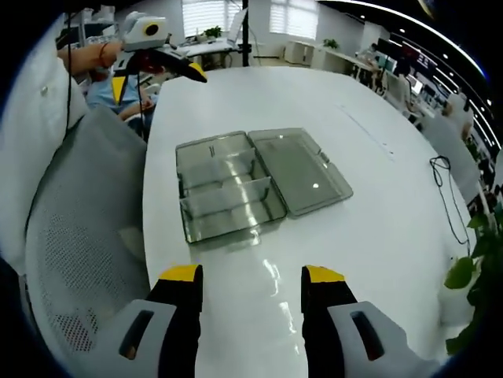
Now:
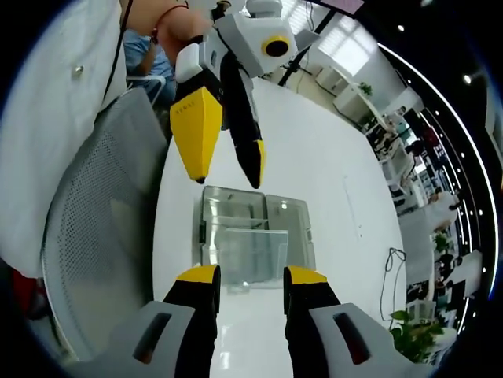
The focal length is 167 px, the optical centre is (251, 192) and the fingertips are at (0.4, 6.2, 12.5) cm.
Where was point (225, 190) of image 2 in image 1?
[200, 143]
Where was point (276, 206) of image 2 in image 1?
[267, 142]
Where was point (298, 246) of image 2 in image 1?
[315, 173]
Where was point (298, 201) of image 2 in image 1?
[292, 130]
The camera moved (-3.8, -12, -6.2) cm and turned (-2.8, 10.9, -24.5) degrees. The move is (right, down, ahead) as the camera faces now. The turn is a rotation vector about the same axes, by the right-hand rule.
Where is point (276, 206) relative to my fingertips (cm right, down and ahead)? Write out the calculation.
In image 1: (267, 142)
Lens distortion: small
Without the rotation = (267, 142) rotated by (2.8, -10.9, 24.5) degrees = (257, 138)
Shift in y = 138 − 206 = -68 px
Pixels from centre = 138 − 192 = -54 px
Depth = (focal length × move down − pixels from centre × move ahead) ÷ shift = (167 × (-12) − (-54) × (-6.2)) ÷ (-68) = (-2004 − 334.8) ÷ (-68) = -2338.8 ÷ (-68) = 34.4 cm
Right of the camera = (x − centre x) × depth ÷ focal length = (276 − 251) × 34.4 ÷ 167 = 5.1 cm
Down from the camera = (y − centre y) × depth ÷ focal length = (206 − 192) × 34.4 ÷ 167 = 2.9 cm
From the fingertips = (right, down, depth) − fingertips = (5.1, 2.9, 34.4) − (0.4, 6.2, 12.5) = (4.7, -3.3, 21.9) cm
Between the fingers? no
